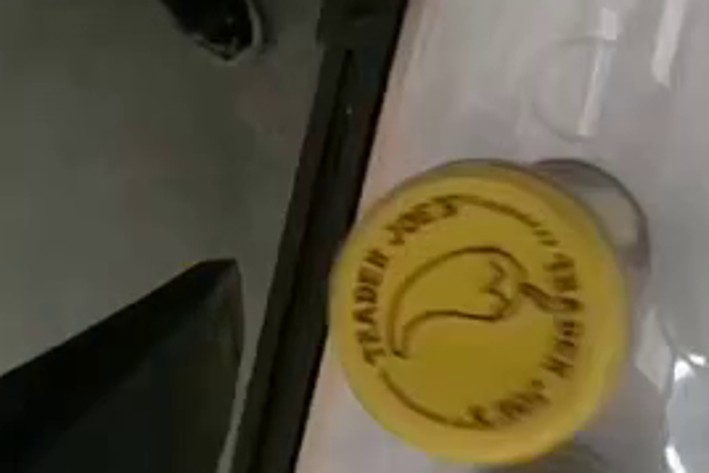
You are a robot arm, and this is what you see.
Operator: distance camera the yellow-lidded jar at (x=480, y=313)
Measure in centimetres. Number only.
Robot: 13.4
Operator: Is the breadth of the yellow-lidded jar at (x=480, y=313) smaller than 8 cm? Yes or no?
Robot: yes
